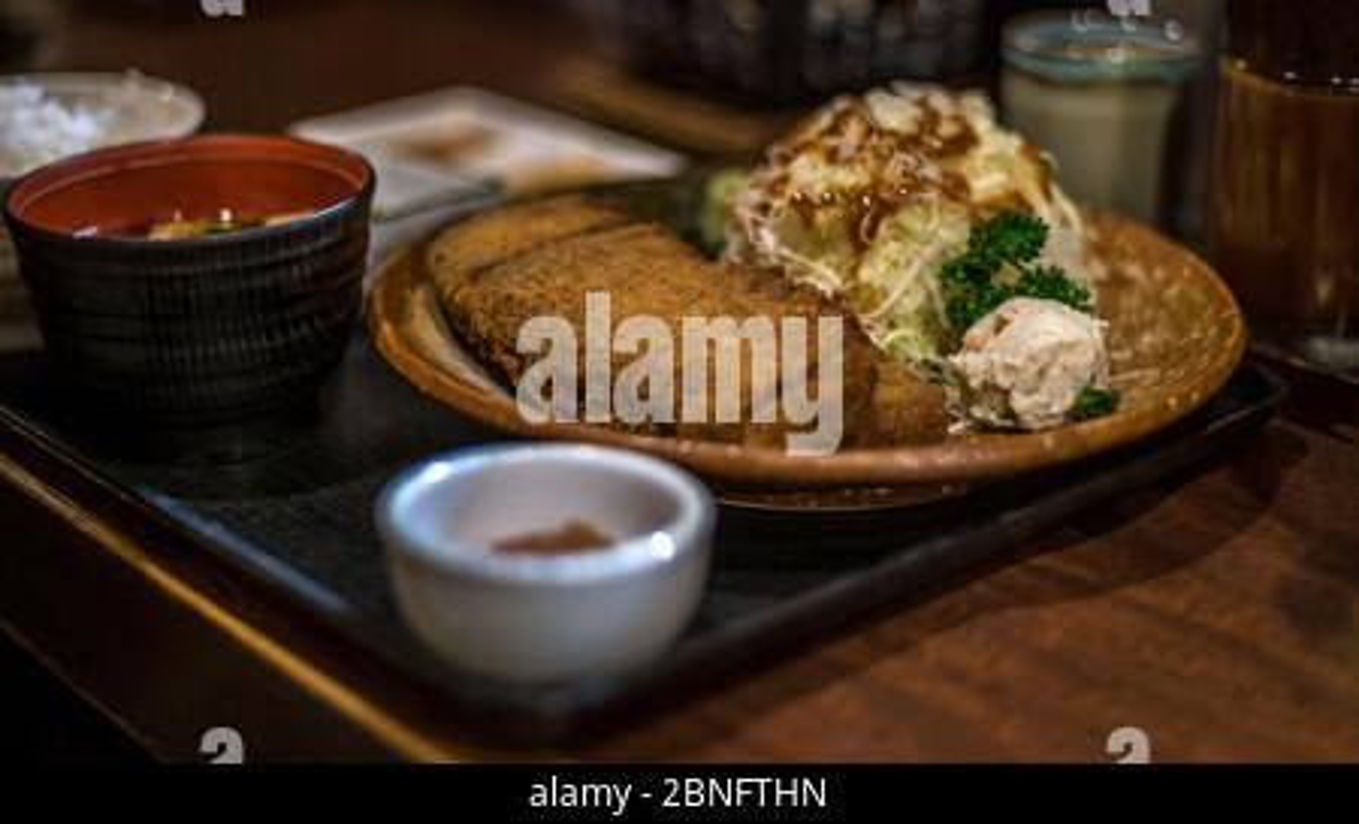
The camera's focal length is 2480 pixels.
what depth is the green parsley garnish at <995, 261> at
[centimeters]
Estimated at 77.6 cm.
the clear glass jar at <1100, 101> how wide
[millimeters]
Roughly 70 mm.
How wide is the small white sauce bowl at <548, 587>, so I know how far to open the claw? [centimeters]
Roughly 7.9 cm.
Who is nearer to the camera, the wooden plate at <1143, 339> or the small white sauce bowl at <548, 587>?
Should be the small white sauce bowl.
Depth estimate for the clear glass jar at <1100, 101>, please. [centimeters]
The camera is 90.2 cm from the clear glass jar at <1100, 101>.
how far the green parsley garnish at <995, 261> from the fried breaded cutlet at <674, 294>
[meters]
About 0.109 m.
